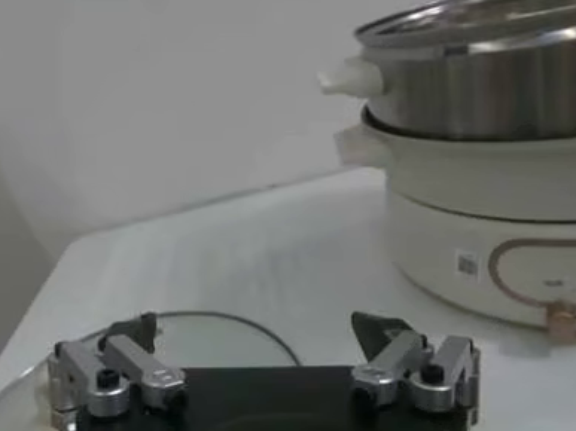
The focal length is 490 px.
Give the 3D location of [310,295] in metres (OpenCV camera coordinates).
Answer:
(0.020, 0.075, 0.471)

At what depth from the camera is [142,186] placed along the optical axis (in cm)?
71.7

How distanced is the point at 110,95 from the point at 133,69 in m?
0.05

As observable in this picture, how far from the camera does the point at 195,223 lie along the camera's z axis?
0.68 meters

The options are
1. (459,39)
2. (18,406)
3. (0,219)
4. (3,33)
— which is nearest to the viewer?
(459,39)

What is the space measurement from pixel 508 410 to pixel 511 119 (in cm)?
17.7

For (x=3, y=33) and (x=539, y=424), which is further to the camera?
(x=3, y=33)

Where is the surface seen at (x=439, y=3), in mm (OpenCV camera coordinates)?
(151, -213, 507)

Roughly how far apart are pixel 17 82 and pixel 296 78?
392mm

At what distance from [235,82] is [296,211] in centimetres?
20.3

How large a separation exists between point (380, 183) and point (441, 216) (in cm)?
31.0

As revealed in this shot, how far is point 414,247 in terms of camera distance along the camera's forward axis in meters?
0.41

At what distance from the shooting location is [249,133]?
71.2 cm

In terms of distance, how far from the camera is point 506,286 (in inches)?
14.05

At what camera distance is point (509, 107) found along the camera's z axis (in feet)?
1.00

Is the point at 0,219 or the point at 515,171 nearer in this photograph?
the point at 515,171

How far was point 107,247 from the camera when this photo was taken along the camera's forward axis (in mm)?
660

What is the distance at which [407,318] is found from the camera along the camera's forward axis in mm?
415

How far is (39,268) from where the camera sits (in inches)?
29.08

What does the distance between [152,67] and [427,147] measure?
1.471 ft

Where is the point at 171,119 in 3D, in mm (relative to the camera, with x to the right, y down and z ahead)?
(-168, -138, 687)

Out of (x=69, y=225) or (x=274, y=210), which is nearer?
(x=274, y=210)

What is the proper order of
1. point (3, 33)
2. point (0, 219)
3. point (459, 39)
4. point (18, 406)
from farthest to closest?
point (0, 219) > point (3, 33) > point (18, 406) > point (459, 39)
